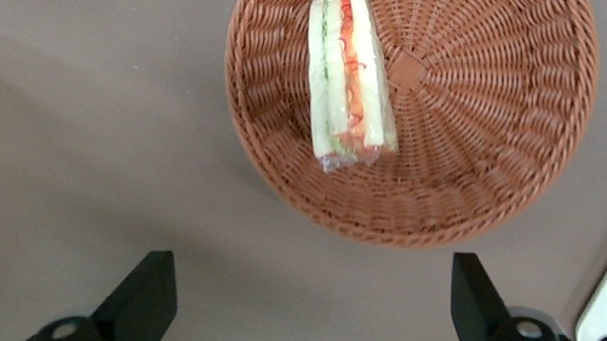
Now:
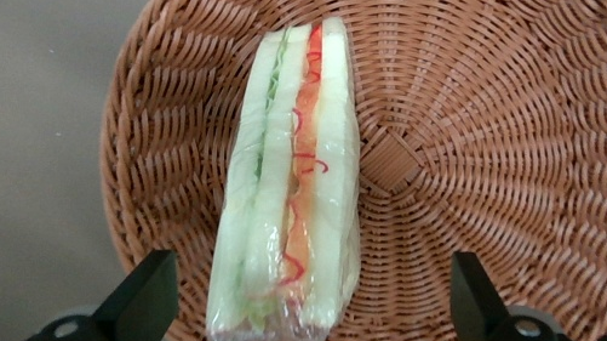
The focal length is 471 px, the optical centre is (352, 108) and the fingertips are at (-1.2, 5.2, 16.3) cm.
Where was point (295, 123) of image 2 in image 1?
[342, 45]
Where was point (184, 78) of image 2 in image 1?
[267, 36]
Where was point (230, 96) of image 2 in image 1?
[296, 45]
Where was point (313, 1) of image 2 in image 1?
out of view
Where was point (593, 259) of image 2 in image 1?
[550, 109]
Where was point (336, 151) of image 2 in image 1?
[369, 56]
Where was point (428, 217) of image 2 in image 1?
[438, 103]
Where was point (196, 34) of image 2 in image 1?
[271, 7]
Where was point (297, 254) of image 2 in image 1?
[356, 111]
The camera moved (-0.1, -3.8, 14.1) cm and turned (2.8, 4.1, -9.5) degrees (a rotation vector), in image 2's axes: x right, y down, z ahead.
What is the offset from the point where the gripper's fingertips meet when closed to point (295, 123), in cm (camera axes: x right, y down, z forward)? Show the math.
Same point in image 1: (342, 45)
Lens distortion: small
Corrected for the turn = (342, 45) rotated by (-2.8, -4.1, 9.5) degrees = (317, 64)
Shift in y = 64 − 123 = -59 px
Pixels from centre = 64 − 108 = -44 px
Depth = (focal length × move down − pixels from centre × move ahead) / shift = (471 × (-3.8) − (-44) × 14.1) / (-59) = (-1789.8 − (-620.4)) / (-59) = -1169.4 / (-59) = 19.8 cm
Right of the camera = (x − centre x) × depth / focal length = (295 − 352) × 19.8 / 471 = -2.4 cm
Down from the camera = (y − centre y) × depth / focal length = (123 − 108) × 19.8 / 471 = 0.6 cm
From the fingertips = (right, down, depth) − fingertips = (-2.4, 0.6, 19.8) − (-1.2, 5.2, 16.3) = (-1.2, -4.6, 3.5) cm
Would closing now pinch that exact spot? no
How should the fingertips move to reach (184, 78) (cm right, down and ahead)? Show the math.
Same point in image 1: (267, 36)
Lens distortion: small
Corrected for the turn = (267, 36) rotated by (-2.8, -4.1, 9.5) degrees = (244, 43)
Shift in x = 244 − 184 = 60 px
Pixels from centre = 244 − 352 = -108 px
Depth = (focal length × move right − pixels from centre × move ahead) / shift = (471 × (-0.1) − (-108) × 14.1) / 60 = (-47.1 − (-1522.8)) / 60 = 1475.7 / 60 = 24.6 cm
Right of the camera = (x − centre x) × depth / focal length = (184 − 352) × 24.6 / 471 = -8.8 cm
Down from the camera = (y − centre y) × depth / focal length = (78 − 108) × 24.6 / 471 = -1.6 cm
From the fingertips = (right, down, depth) − fingertips = (-8.8, -1.6, 24.6) − (-1.2, 5.2, 16.3) = (-7.6, -6.8, 8.3) cm
Would closing now pinch that exact spot? no
